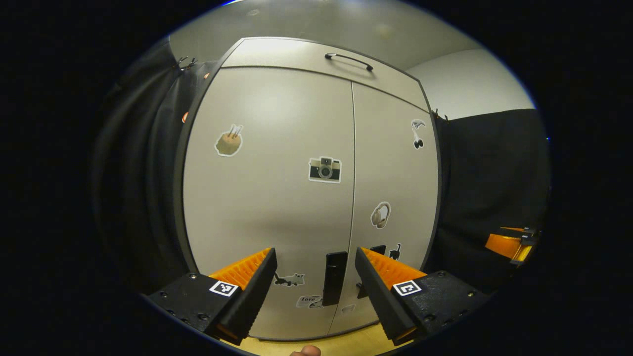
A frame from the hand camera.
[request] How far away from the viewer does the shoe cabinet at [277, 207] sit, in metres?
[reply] 0.193 metres
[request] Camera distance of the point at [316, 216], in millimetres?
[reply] 207 millimetres
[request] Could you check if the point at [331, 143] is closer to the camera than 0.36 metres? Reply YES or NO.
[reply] YES
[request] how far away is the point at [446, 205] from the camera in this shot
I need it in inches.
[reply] 22.1 inches
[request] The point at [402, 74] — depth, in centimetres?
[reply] 31.5 centimetres
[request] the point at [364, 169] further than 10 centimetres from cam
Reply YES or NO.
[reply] YES
